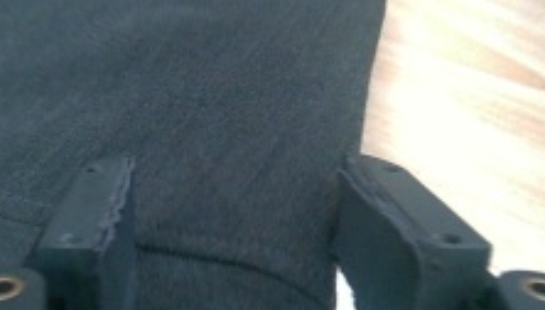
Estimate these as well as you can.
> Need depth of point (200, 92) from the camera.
That's 14.1cm.
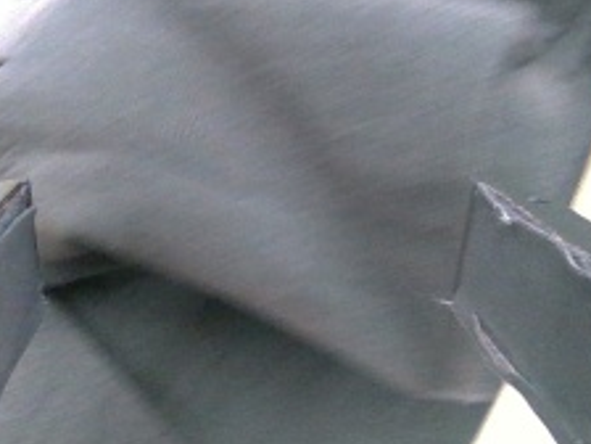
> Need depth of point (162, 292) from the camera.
That's 19.0cm.
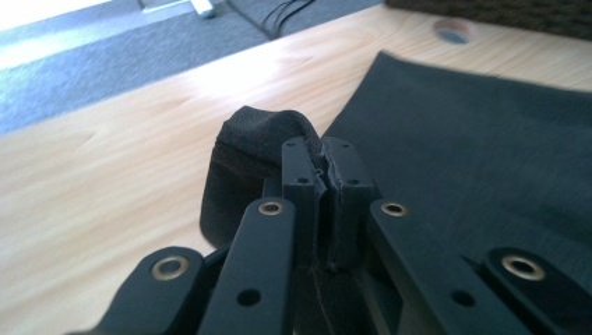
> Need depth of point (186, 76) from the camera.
That's 31.1cm.
